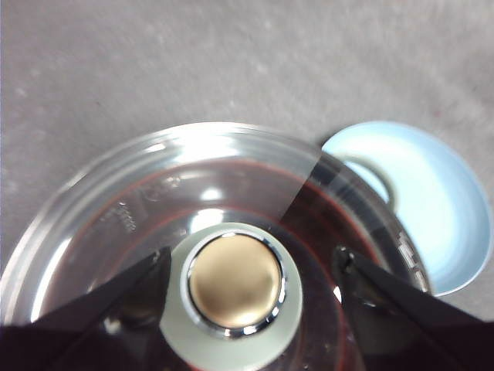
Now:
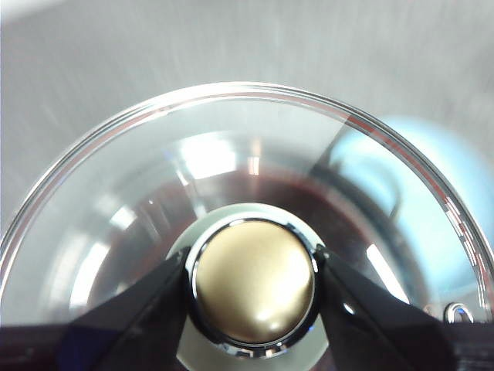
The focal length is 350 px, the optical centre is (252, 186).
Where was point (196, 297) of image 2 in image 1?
moved
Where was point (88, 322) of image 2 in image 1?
on the gripper
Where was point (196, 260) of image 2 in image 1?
moved
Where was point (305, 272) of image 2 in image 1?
moved
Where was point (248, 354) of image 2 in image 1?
moved
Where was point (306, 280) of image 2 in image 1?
moved
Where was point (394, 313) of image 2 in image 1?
on the gripper
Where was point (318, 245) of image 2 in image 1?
moved
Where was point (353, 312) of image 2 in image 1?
on the gripper
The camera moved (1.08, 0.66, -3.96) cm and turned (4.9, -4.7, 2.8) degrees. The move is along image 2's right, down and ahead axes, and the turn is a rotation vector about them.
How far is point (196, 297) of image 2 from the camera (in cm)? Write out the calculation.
Same point in image 1: it moved, so can't triangulate
Estimated depth ≈ 10.8 cm
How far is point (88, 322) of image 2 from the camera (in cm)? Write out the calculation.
Same point in image 1: it moves with the camera, so can't triangulate
Estimated depth ≈ 7.8 cm
